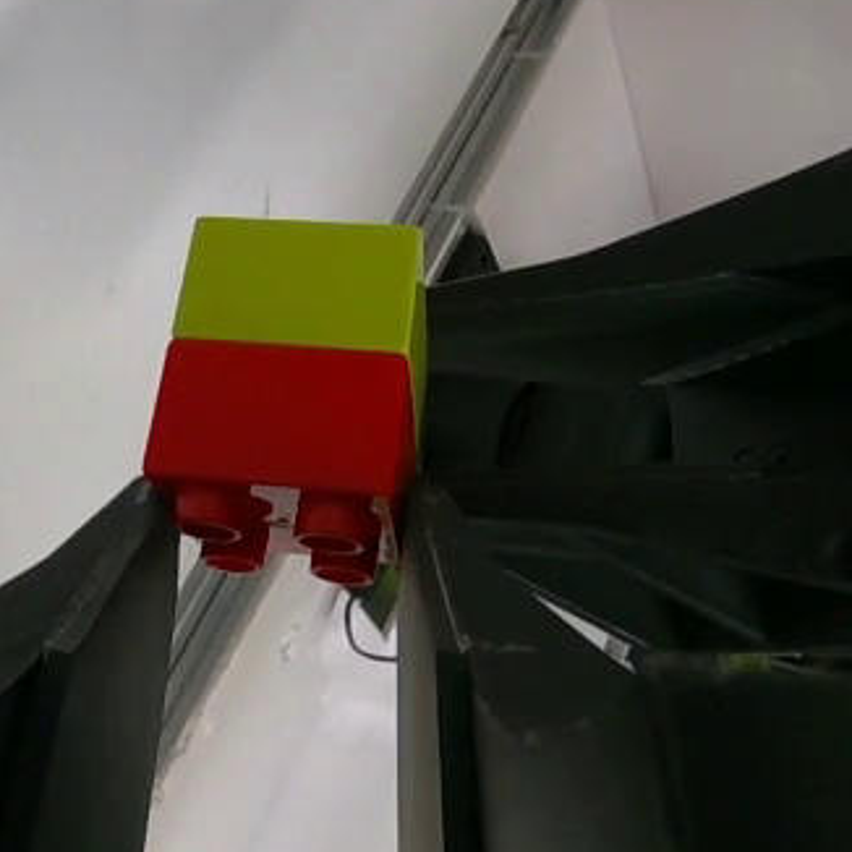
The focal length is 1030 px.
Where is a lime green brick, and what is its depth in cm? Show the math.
Pixel: (286, 283)
Endpoints: (190, 262), (422, 312)
Apparent size = sqrt((422 - 190)^2 + (312 - 262)^2) = 237 px
True size: about 3.3 cm
Distance = focal length * true size / apparent size = 1030 * 3.3 / 237 = 14.3 cm
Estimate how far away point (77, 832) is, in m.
0.092
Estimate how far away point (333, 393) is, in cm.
13.5
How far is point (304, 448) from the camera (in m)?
0.133
